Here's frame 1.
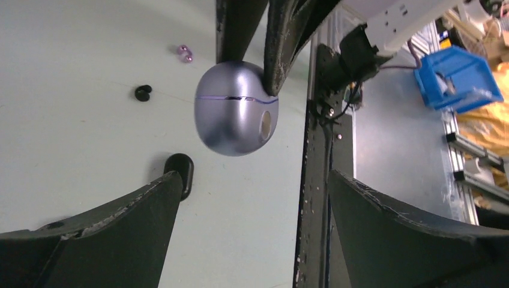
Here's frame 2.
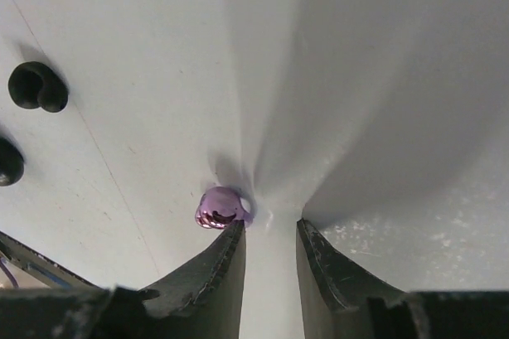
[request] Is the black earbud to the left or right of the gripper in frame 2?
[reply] left
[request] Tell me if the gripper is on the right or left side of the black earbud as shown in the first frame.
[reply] right
